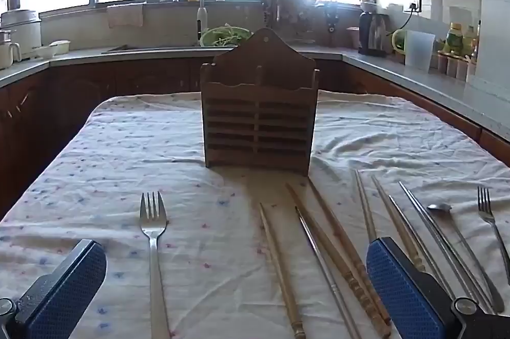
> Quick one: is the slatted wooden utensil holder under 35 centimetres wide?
Yes.
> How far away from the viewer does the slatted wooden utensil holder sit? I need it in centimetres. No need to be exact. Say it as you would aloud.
Forty centimetres.
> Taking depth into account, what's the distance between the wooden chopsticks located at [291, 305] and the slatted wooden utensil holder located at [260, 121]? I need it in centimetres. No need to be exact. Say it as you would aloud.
Twenty-four centimetres.
